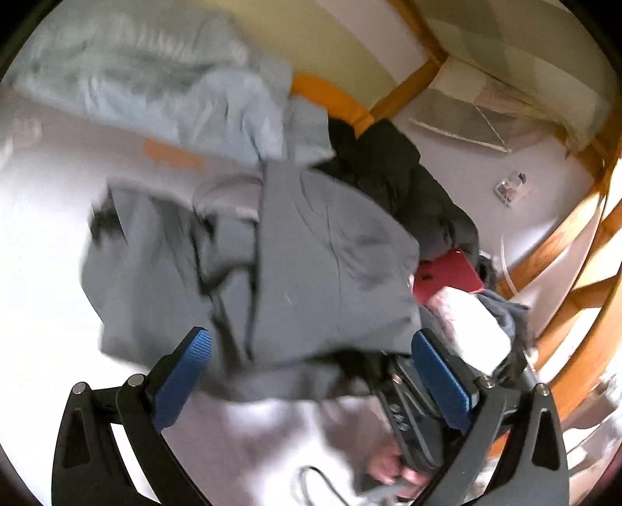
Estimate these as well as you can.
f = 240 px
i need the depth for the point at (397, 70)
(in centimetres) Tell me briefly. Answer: From the viewpoint of this photo, the point at (397, 70) is 86.3 centimetres away.
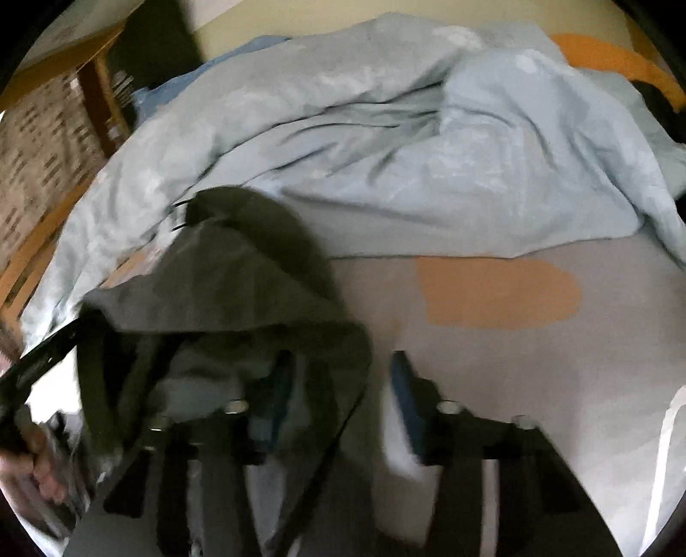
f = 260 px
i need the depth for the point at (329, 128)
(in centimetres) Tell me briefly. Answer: From the viewpoint of this photo, the point at (329, 128) is 31.8 centimetres away.
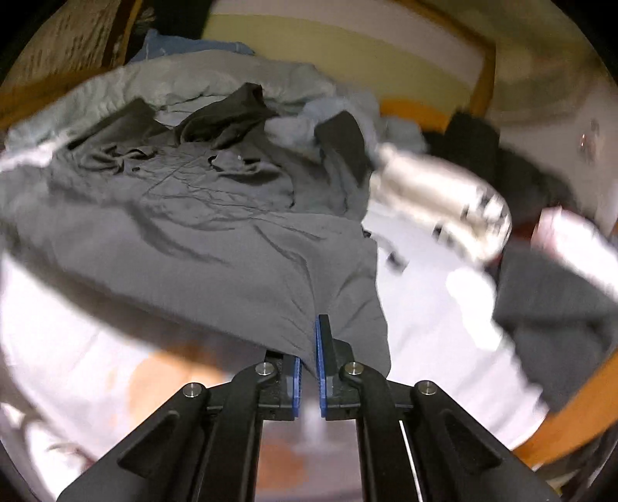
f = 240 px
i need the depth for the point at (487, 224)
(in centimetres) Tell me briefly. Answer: From the viewpoint of this photo, the point at (487, 224) is 29.6 centimetres away.
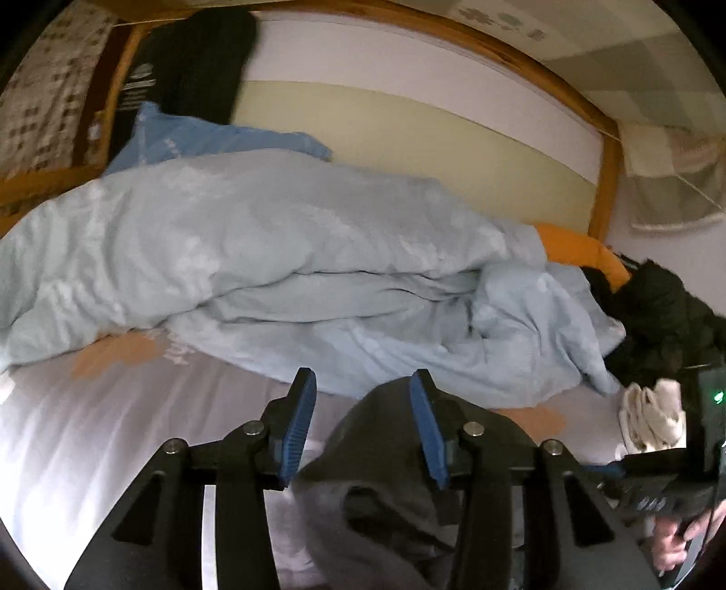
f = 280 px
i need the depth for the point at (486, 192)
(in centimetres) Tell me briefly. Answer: From the viewpoint of this photo, the point at (486, 192) is 82.0 centimetres away.
